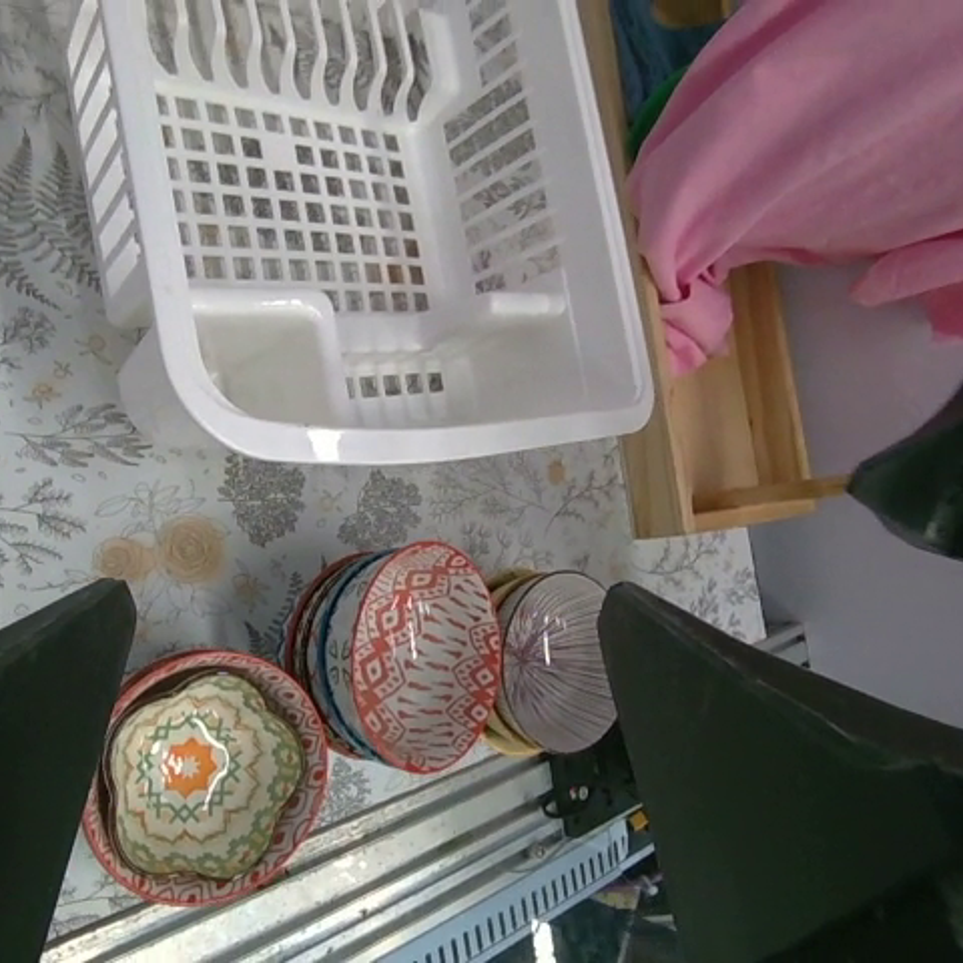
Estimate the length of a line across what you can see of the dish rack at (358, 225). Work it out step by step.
Physical size ~ 31.0 cm
Edge pixels: (95, 231), (620, 231)
Size in pixels = 620 - 95 = 525 px
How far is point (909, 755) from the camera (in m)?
0.067
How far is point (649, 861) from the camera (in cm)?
64.8
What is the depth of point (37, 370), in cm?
41.4
